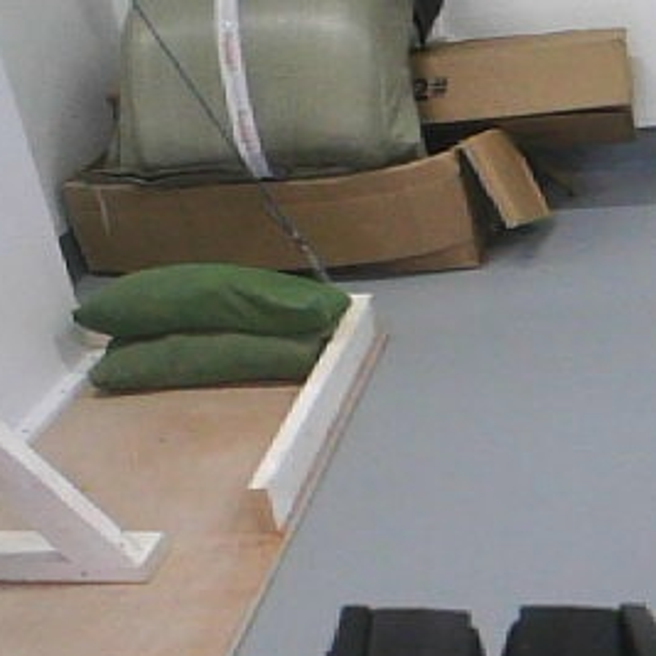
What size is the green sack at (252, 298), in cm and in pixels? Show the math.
Actual size: about 47.3 cm
Opposite edges: (82, 302), (347, 297)
Size in the image = sqrt((347 - 82)^2 + (302 - 297)^2) = 265 px
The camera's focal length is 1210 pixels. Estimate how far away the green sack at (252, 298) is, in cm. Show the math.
Depth = focal length * actual size / size in the image = 1210 * 47.3 / 265 = 216.0 cm
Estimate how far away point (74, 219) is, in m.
2.651
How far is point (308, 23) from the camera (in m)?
2.401
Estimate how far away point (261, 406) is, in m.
2.093
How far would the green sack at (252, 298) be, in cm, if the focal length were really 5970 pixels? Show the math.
Depth = focal length * actual size / size in the image = 5970 * 47.3 / 265 = 1065.6 cm
